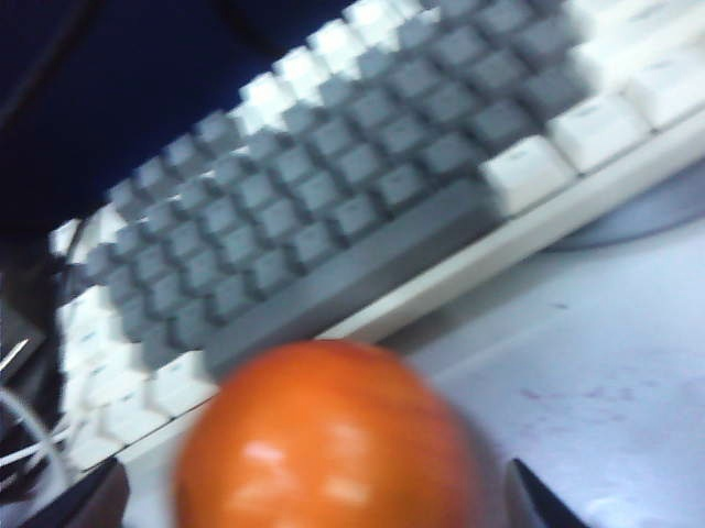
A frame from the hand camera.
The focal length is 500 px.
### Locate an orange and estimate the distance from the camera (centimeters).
(331,440), 10.6 centimeters

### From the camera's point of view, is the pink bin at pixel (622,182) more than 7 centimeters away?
not in view

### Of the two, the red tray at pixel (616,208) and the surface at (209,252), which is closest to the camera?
no red tray in this image

